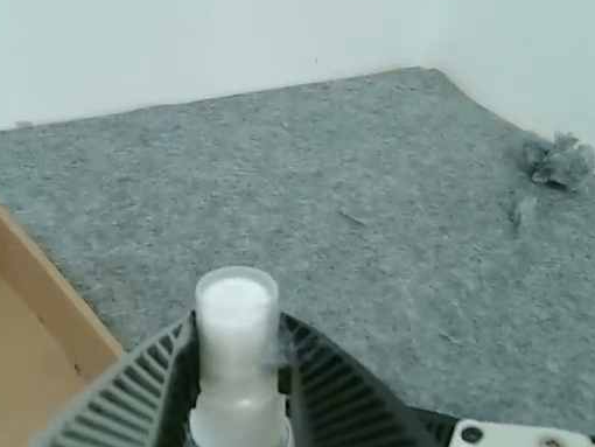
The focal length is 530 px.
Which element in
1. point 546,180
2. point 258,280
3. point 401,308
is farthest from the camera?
point 546,180

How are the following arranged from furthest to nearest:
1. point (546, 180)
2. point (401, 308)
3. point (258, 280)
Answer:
point (546, 180), point (401, 308), point (258, 280)

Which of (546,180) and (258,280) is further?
(546,180)

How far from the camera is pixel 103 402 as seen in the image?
92 mm

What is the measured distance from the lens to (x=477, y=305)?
368 mm

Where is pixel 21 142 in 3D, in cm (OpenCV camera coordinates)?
(-21.1, -6.2, 39.7)

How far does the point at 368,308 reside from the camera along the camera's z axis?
347 mm

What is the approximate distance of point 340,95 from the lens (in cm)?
55.2

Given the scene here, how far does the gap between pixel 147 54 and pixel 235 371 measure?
0.40 m

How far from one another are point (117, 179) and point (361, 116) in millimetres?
248

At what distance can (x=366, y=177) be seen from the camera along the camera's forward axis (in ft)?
1.47

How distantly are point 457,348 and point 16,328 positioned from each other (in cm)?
26.3

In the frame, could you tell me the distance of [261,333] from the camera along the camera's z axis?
12.2cm

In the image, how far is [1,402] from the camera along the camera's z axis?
0.25m

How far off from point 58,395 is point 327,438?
0.724 ft

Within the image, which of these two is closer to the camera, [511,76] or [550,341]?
[550,341]

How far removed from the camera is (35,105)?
0.43m

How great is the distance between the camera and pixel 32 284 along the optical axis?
0.28 meters

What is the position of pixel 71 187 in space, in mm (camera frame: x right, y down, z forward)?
(-161, -26, 370)

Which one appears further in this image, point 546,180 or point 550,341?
point 546,180

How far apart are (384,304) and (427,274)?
0.153ft

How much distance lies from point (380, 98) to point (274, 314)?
1.524ft

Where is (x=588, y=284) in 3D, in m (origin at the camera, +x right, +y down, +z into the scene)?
(0.223, 0.047, 0.419)
